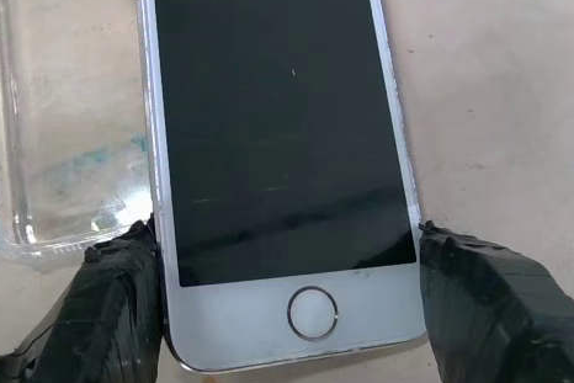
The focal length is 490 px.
is the round home button at pixel (313, 314) down or up from the white smartphone at pixel (286, 205) in the photo? select one
A. down
B. up
=> A
Is the round home button at pixel (313, 314) too wide for fingers limited to a 2.4cm opening?
A. Yes
B. No
=> B
